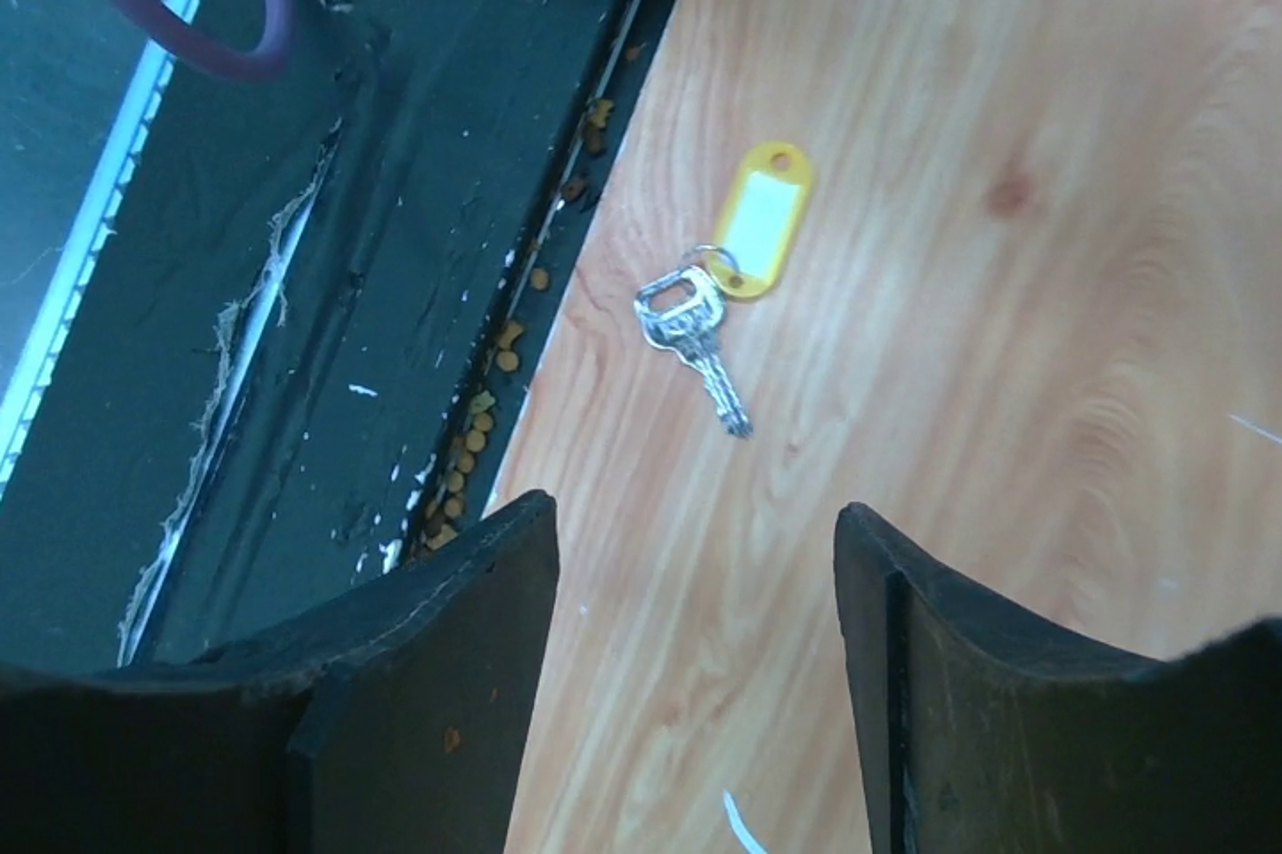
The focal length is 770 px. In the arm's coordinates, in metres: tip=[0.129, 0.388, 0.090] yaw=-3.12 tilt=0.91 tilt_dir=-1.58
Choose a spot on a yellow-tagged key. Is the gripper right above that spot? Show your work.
Yellow-tagged key: pixel (777, 177)
Where the gripper would land: (699, 492)
Error right in the picture ≈ 0.025 m
Error up in the picture ≈ 0.094 m
Picture right, in the arm's axes = (cos(yaw), sin(yaw)) = (cos(-3.12), sin(-3.12)) = (-1.000, -0.022)
Picture up, in the arm's axes = (-sin(yaw), cos(yaw)) = (0.022, -1.000)
Move = error right × picture right + error up × picture up = 0.025 × (-1.000, -0.022) + 0.094 × (0.022, -1.000) = (-0.023, -0.095) m
Target = tip + move = (0.129, 0.388) + (-0.023, -0.095) = (0.106, 0.293) m
Length of the move = √((-0.023)² + (-0.095)²) = 0.098 m
Lined up (within 0.02 m)? 0.098 ≥ 0.02, so no
